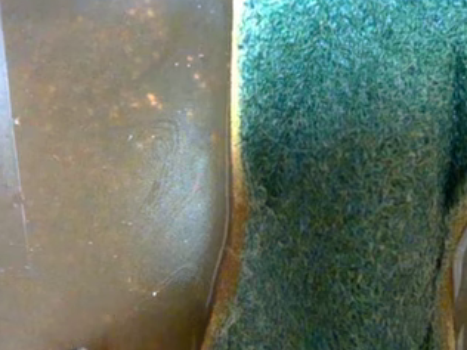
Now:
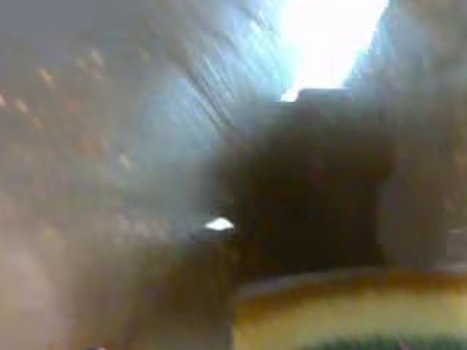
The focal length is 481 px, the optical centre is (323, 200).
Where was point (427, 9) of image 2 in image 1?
out of view
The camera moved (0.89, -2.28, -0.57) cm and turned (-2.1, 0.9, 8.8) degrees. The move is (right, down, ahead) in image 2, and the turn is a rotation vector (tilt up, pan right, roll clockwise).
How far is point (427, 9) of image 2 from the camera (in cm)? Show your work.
Same point in image 1: out of view, so can't triangulate
Depth by eye ≈ 10.1 cm
